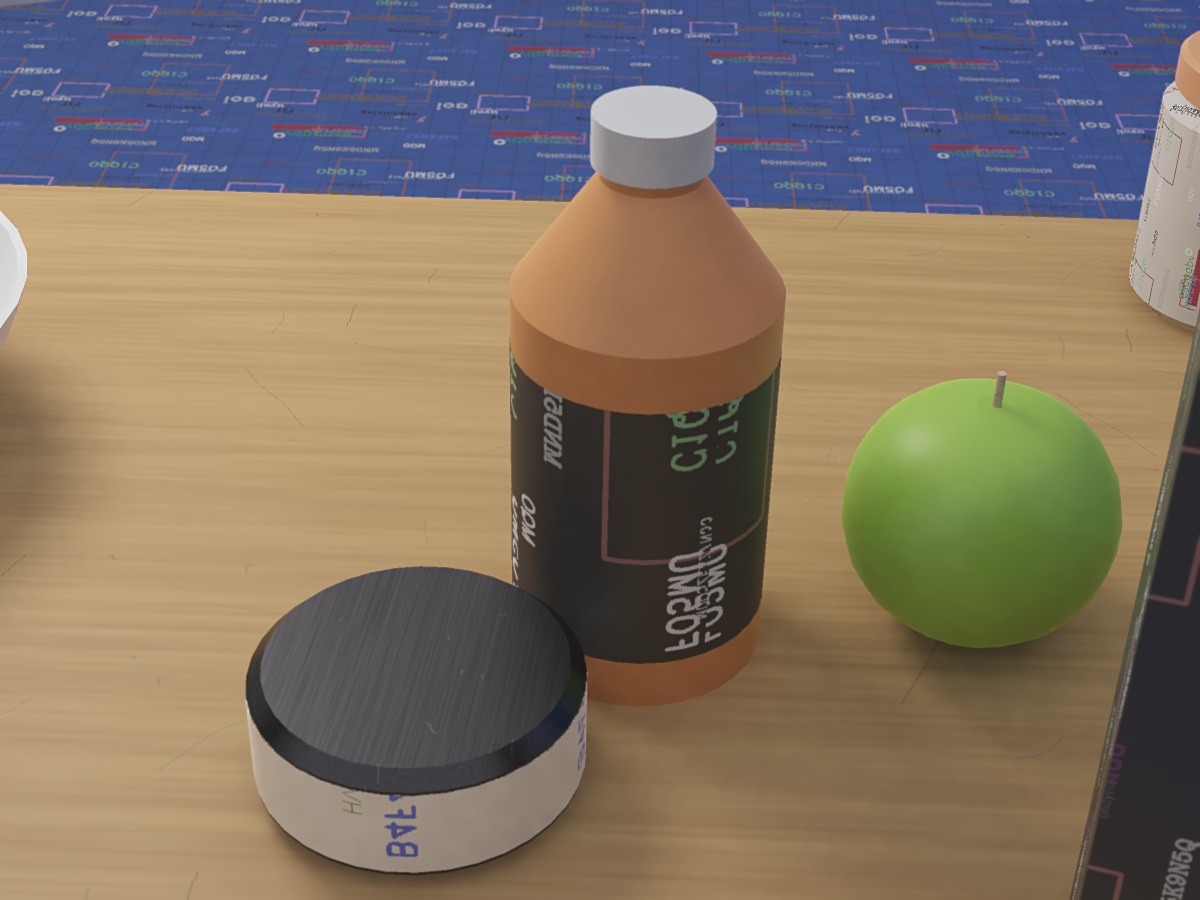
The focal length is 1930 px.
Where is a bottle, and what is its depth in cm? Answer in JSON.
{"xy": [646, 408], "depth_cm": 46.7}
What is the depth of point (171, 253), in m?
0.73
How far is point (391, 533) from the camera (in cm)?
58.3
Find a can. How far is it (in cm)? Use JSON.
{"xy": [417, 720], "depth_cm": 46.3}
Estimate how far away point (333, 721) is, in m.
0.46
